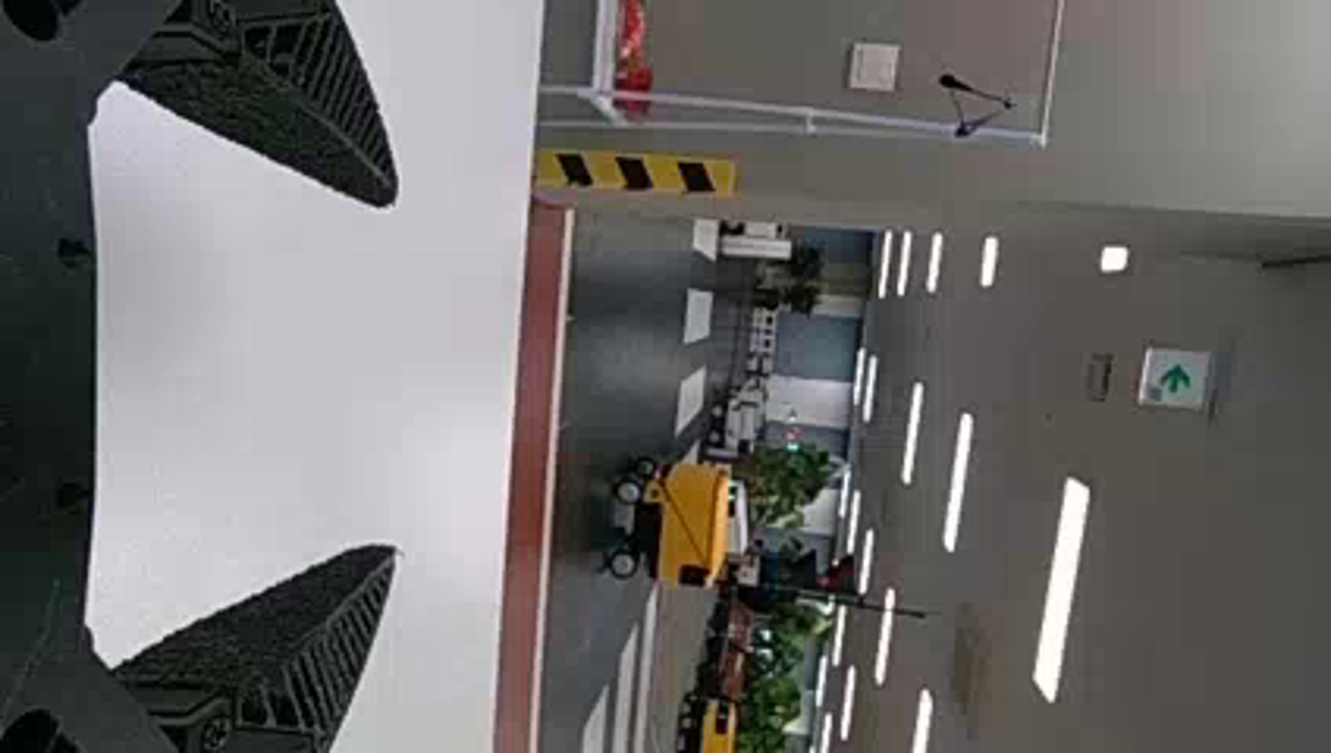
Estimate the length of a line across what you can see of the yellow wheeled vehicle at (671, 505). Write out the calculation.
Real size ≈ 72.4 cm
Endpoints: (665, 577), (675, 464)
Size in the image = √((675 − 665)² + (577 − 464)²) = 113 px
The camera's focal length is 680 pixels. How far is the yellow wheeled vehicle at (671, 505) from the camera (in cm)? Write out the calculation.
Depth = focal length × real size ÷ size in the image = 680 × 72.4 ÷ 113 = 435.7 cm
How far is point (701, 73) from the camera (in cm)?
199.3
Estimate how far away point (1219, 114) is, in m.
1.739
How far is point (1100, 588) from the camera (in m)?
3.378
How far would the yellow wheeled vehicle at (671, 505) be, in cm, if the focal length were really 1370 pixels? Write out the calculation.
Depth = focal length × real size ÷ size in the image = 1370 × 72.4 ÷ 113 = 877.8 cm
